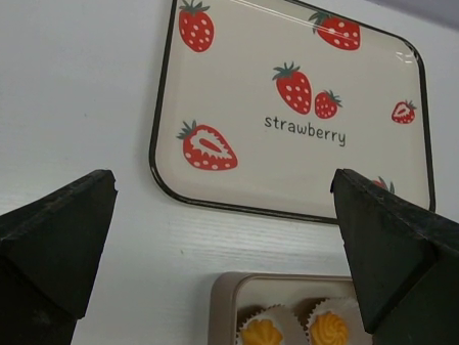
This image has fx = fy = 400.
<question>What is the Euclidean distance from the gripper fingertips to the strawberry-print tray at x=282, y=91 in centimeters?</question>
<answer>Around 32.5 cm, I'd say.</answer>
